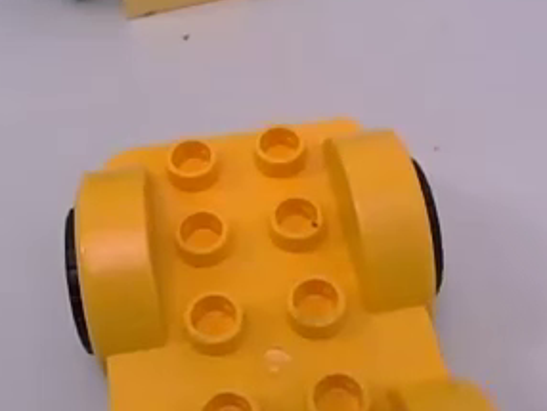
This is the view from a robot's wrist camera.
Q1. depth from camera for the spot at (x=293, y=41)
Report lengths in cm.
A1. I'd estimate 18.7 cm.

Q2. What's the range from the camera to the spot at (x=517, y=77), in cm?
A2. 17.7 cm.

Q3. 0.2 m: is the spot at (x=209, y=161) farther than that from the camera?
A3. no

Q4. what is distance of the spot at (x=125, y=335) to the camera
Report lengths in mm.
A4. 117 mm or so.

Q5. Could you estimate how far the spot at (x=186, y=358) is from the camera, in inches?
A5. Approximately 4.6 in.

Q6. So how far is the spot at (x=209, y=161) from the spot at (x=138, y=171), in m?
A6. They're about 0.014 m apart.

